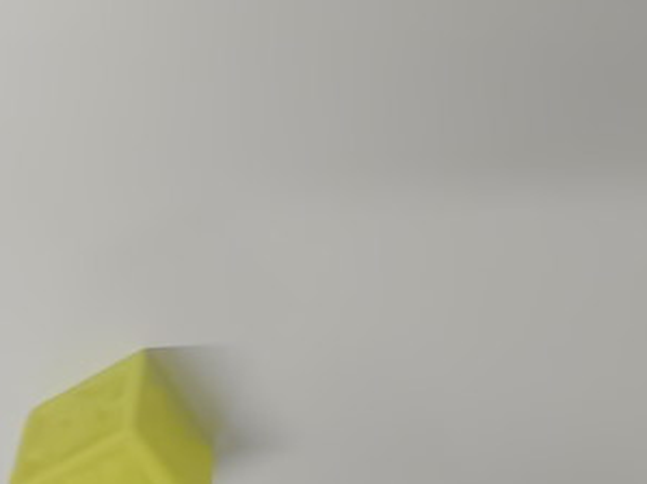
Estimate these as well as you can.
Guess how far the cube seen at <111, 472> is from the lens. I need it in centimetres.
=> 38.9 centimeters, roughly.
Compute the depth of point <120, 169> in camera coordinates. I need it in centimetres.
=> It's 39.3 centimeters away.
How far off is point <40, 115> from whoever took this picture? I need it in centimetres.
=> It's 38.2 centimeters away.
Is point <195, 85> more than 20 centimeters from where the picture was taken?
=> Yes
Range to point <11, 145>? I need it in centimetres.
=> I'd estimate 38.5 centimeters.
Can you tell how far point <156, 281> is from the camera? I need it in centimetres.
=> Point <156, 281> sits about 41.4 centimeters away.
